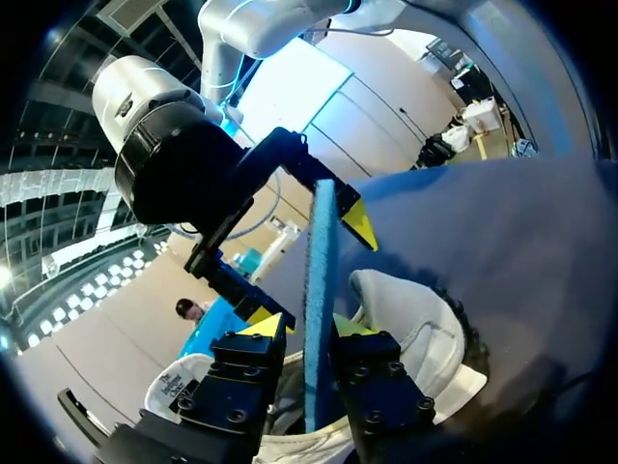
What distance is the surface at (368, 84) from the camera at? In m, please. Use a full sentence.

Seen from the camera, the surface at (368, 84) lies at a depth of 1.74 m.

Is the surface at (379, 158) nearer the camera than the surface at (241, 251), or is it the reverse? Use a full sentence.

Weighing the surface at (379, 158) against the surface at (241, 251) for camera distance, the nearer is the surface at (379, 158).

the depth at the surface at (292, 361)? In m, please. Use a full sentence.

The surface at (292, 361) lies at roughly 0.13 m from the camera.

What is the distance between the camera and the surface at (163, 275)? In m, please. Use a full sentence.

The estimated depth of the surface at (163, 275) from the camera is 2.17 m.

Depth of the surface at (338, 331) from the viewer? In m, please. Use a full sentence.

Seen from the camera, the surface at (338, 331) lies at a depth of 0.09 m.

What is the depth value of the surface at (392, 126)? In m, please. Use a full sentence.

From the viewpoint of this photo, the surface at (392, 126) is 1.90 m away.

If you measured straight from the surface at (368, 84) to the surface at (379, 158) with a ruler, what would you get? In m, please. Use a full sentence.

The surface at (368, 84) and the surface at (379, 158) sit about 0.89 m from each other.

